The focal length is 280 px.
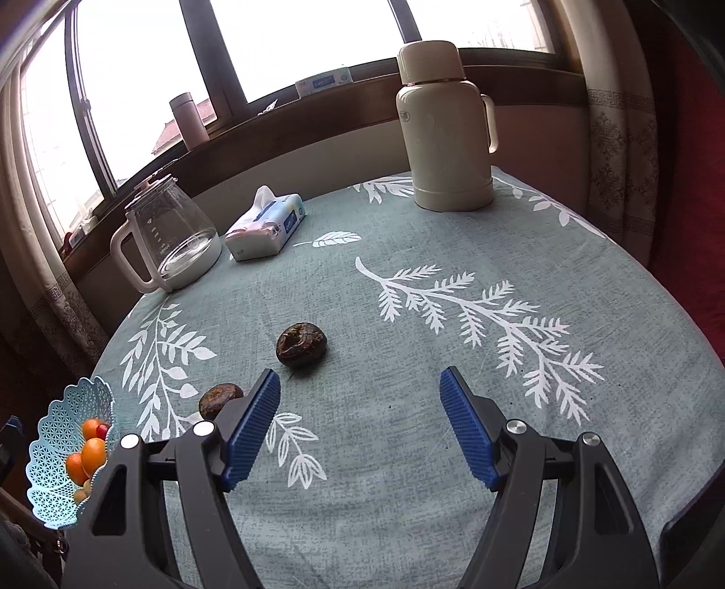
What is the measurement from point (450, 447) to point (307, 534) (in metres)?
0.10

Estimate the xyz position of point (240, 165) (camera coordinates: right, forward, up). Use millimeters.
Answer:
(-289, 579, 324)

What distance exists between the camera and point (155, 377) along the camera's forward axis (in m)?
0.27

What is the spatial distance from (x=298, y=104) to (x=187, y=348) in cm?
54.8

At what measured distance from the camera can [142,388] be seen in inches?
10.03

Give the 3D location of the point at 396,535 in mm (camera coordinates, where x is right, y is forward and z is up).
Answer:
(20, 112, -130)

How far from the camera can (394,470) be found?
144 mm

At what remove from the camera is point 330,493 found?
0.14 meters

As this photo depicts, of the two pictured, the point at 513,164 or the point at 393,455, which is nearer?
the point at 393,455

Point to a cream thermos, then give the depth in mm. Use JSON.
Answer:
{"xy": [442, 127], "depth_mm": 294}

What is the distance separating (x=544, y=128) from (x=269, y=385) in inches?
34.77

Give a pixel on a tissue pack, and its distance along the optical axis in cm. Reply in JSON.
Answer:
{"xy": [267, 224], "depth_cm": 38.8}

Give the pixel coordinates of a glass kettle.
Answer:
(167, 235)

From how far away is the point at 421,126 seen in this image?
0.30 m

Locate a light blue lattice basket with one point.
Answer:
(55, 417)

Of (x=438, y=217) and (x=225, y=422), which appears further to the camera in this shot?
(x=438, y=217)

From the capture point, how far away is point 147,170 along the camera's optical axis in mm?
625

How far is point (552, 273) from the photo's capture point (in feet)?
0.72

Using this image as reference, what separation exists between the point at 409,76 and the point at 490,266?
0.27m

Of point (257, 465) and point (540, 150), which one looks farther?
point (540, 150)

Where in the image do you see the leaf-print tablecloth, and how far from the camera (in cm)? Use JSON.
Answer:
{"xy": [423, 355], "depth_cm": 20.1}

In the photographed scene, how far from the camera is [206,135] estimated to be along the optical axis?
54.0 centimetres
